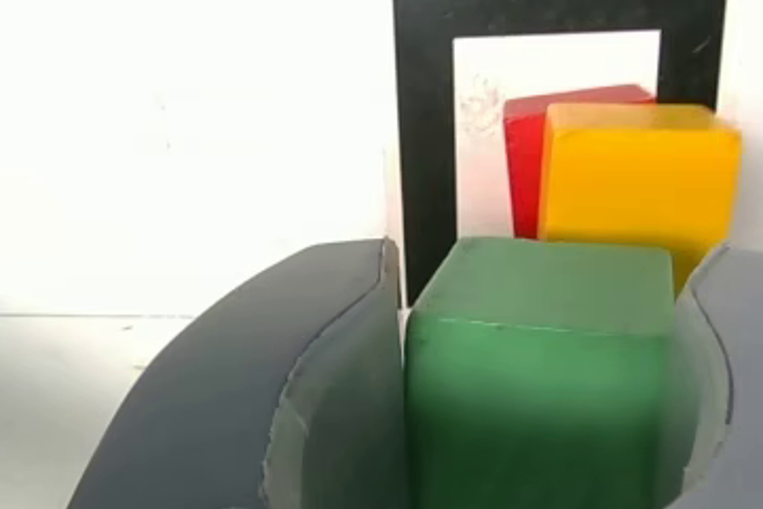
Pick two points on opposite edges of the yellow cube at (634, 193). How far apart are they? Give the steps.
True size ≈ 4.1 cm
Edges: (541, 187), (733, 201)
Size in pixels = sqrt((733 - 541)^2 + (201 - 187)^2) = 193 px
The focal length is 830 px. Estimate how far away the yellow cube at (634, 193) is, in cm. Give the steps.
Depth = focal length * true size / size in pixels = 830 * 4.1 / 193 = 17.6 cm
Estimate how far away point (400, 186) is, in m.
0.271
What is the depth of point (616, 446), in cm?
11.5
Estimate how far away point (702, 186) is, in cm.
17.8
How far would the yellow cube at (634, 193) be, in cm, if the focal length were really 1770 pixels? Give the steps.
Depth = focal length * true size / size in pixels = 1770 * 4.1 / 193 = 37.6 cm
